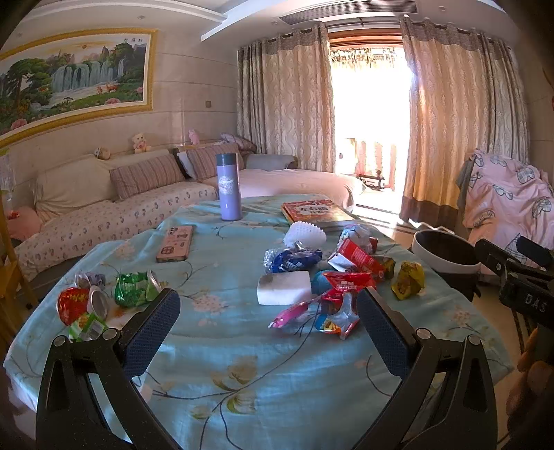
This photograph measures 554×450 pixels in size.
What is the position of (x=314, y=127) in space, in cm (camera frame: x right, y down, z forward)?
(52.8, -110.4, 214.8)

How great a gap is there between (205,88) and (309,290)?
283.0cm

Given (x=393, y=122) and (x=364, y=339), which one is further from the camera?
(x=393, y=122)

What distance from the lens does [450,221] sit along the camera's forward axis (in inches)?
59.79

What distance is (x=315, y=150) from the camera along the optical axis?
224.2cm

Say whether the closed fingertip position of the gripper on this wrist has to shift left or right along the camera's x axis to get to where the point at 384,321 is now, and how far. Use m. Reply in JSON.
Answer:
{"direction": "right", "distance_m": 0.049}

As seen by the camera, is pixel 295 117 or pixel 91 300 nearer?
pixel 91 300

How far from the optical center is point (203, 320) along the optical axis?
0.271 metres

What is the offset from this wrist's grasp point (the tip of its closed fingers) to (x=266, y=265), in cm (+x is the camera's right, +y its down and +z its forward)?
(0.0, 3.0, 23.0)

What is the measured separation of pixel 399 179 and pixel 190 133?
3.162m

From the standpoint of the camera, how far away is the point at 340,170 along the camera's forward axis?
11.476 ft

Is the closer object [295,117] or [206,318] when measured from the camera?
[206,318]

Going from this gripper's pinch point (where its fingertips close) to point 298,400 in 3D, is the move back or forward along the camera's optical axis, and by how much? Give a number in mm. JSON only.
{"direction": "forward", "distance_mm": 29}

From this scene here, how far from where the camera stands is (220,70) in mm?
2283

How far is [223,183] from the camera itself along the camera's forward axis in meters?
0.577

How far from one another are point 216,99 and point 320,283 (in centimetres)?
287.8

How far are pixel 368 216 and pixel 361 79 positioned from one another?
2125 millimetres

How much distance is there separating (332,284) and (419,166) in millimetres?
1985

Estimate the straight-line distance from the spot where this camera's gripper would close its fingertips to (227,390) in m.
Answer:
0.146

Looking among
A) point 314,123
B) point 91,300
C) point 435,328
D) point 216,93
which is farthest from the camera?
point 216,93

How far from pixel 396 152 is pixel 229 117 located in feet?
8.612

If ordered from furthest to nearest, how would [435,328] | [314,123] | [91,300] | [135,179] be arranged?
[314,123]
[135,179]
[91,300]
[435,328]

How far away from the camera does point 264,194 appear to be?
1537 millimetres

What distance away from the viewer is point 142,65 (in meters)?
1.501

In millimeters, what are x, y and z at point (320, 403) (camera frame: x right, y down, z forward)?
(53, 175, 153)

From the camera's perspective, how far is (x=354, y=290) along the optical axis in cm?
24.7

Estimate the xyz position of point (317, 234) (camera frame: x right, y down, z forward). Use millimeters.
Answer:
(105, 14, 433)
